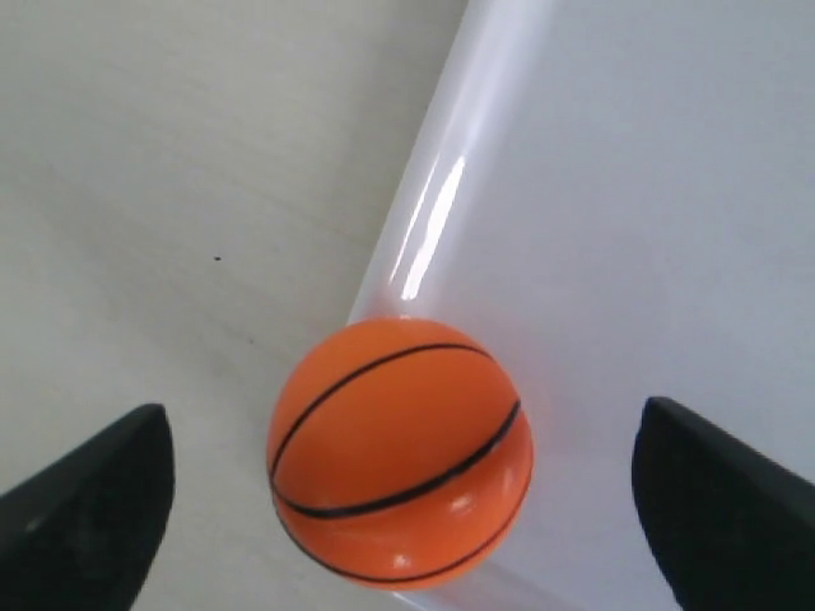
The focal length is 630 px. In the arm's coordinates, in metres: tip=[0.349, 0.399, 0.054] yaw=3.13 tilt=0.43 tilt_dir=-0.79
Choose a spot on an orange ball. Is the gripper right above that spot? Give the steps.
Orange ball: pixel (397, 448)
Going straight down, the gripper lands at: (402, 447)
Gap right in the picture ≈ 0.000 m
Gap up in the picture ≈ 0.001 m
Picture right, in the arm's axes = (cos(yaw), sin(yaw)) = (cos(3.13), sin(3.13)) = (-1.000, 0.012)
Picture up, in the arm's axes = (-sin(yaw), cos(yaw)) = (-0.012, -1.000)
Move = gap right · picture right + gap up · picture up = 0.000 · (-1.000, 0.012) + 0.001 · (-0.012, -1.000) = (0.000, -0.001) m
Target = tip + move = (0.349, 0.399) + (0.000, -0.001) = (0.349, 0.398) m
Length of the move = √(0.000² + (-0.001)²) = 0.001 m
Lined up (within 0.02 m)? 0.001 < 0.02, so yes
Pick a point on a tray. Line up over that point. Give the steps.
Tray: pixel (662, 191)
Going straight down, the gripper lands at: (402, 447)
Gap right in the picture ≈ 0.048 m
Gap up in the picture ≈ 0.053 m
Picture right, in the arm's axes = (cos(yaw), sin(yaw)) = (cos(3.13), sin(3.13)) = (-1.000, 0.012)
Picture up, in the arm's axes = (-sin(yaw), cos(yaw)) = (-0.012, -1.000)
Move = gap right · picture right + gap up · picture up = 0.048 · (-1.000, 0.012) + 0.053 · (-0.012, -1.000) = (-0.049, -0.052) m
Target = tip + move = (0.349, 0.399) + (-0.049, -0.052) = (0.300, 0.347) m
Length of the move = √((-0.049)² + (-0.052)²) = 0.071 m
Lined up before moving (within 0.02 m)? 0.071 ≥ 0.02, so no
